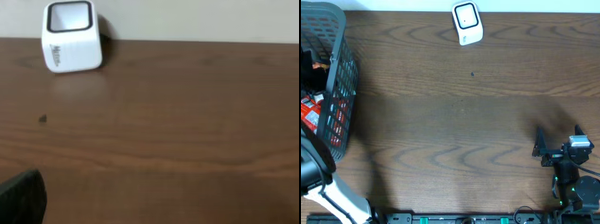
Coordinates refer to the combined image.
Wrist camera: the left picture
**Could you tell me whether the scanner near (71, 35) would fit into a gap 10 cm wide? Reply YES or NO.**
YES

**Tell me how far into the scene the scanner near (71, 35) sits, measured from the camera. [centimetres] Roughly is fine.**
47

